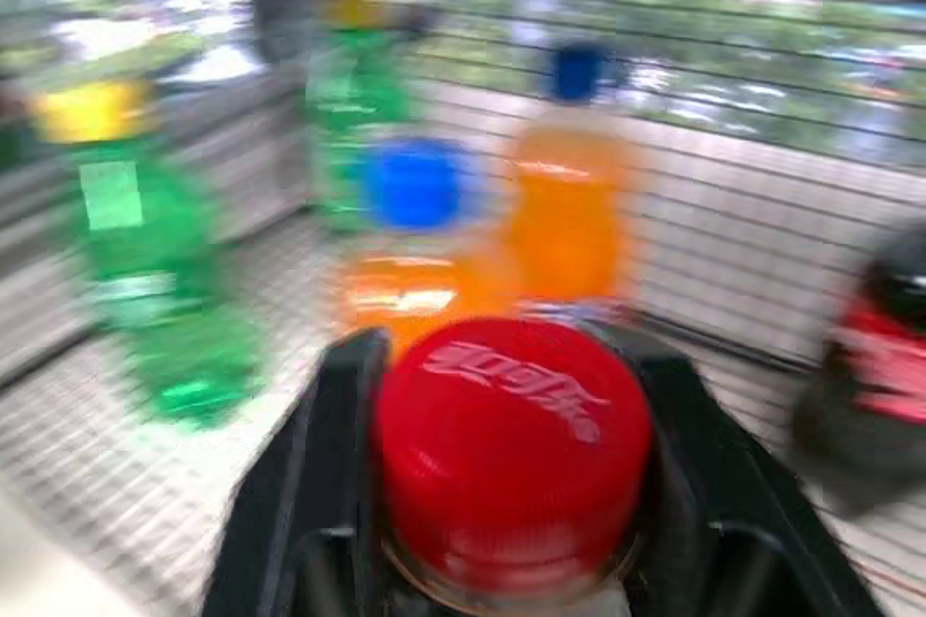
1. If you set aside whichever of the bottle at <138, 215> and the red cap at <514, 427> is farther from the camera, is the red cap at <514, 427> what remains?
Yes.
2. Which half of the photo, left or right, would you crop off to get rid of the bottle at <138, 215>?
Left.
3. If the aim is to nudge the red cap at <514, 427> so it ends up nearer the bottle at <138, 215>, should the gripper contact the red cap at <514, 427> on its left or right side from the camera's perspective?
Right.
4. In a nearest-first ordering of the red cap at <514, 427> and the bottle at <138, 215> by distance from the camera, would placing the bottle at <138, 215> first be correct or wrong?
Wrong.
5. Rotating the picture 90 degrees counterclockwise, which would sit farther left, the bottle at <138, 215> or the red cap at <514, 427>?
The bottle.
